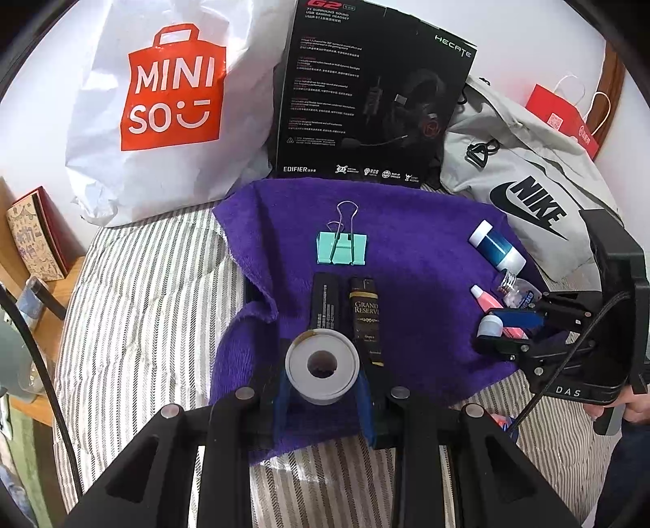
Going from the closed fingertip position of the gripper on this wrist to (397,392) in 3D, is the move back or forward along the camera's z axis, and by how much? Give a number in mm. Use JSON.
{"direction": "back", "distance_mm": 54}

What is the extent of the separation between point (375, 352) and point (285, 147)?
0.230 meters

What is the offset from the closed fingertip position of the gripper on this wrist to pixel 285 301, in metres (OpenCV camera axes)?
(-0.026, -0.021, 0.053)

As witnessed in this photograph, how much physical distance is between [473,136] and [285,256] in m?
0.309

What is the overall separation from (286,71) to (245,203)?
0.462 feet

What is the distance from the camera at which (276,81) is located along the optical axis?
0.606 feet

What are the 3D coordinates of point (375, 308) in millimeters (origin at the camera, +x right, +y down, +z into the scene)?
(41, 20, 183)

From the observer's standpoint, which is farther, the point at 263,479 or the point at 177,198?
the point at 177,198

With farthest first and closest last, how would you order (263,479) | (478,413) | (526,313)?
(526,313) → (263,479) → (478,413)

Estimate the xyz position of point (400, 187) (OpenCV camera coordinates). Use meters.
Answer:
(0.087, -0.104, 0.250)

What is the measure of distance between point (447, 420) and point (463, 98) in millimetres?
363

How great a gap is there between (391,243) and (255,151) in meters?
0.173

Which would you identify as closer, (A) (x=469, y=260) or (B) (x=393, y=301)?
(B) (x=393, y=301)

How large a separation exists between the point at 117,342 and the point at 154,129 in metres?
0.169

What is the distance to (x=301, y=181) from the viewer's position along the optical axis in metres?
0.226

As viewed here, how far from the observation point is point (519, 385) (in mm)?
172

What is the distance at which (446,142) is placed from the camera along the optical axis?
282mm

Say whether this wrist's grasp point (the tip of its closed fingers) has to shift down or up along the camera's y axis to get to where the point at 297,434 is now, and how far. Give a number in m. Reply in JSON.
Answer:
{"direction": "down", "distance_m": 0.060}

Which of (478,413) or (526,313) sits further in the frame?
(526,313)

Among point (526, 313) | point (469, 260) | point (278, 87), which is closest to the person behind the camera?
point (526, 313)

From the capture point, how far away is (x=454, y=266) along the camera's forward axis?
23.9 cm

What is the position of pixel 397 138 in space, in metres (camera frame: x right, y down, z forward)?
(0.092, -0.175, 0.257)

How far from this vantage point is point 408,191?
0.825 feet

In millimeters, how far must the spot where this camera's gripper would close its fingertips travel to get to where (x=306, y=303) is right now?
61

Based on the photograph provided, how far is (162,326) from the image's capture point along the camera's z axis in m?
0.161

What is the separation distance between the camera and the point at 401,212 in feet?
0.851

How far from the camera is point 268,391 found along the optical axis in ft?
0.265
